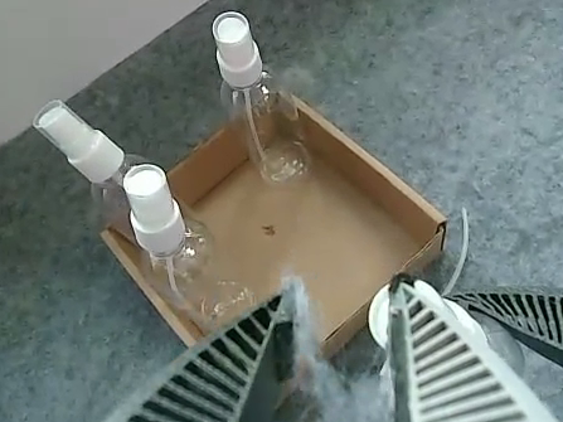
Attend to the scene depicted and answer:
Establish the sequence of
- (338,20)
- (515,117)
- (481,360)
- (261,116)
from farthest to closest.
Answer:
(338,20)
(515,117)
(261,116)
(481,360)

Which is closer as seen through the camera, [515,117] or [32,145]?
[515,117]

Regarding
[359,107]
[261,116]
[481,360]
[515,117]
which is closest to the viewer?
[481,360]

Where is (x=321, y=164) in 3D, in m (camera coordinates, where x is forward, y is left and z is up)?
(0.382, -0.027, 0.031)

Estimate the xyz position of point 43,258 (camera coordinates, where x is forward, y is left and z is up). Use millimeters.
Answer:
(403, 164, -33)

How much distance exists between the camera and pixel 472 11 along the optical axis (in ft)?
1.357

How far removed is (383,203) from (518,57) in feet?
0.494

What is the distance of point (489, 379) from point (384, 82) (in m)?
0.336

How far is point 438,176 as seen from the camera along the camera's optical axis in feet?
1.191

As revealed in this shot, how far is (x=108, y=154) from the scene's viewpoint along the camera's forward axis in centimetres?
28.0

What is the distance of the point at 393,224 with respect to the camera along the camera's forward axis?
34.9cm

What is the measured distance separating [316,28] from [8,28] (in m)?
0.221

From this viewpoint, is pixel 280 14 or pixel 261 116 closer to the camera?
pixel 261 116

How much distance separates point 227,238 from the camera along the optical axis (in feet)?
1.234

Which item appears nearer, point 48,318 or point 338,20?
point 48,318

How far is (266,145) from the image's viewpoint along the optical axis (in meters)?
0.379

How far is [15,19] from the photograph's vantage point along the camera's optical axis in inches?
16.26

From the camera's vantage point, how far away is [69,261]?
397mm

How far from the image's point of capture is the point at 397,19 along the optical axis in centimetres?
42.6

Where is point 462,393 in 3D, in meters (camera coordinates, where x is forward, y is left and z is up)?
(0.091, -0.030, -0.030)

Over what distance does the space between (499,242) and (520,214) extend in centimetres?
2.3

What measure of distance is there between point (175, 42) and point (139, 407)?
412 mm

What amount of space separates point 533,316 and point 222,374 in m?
0.114
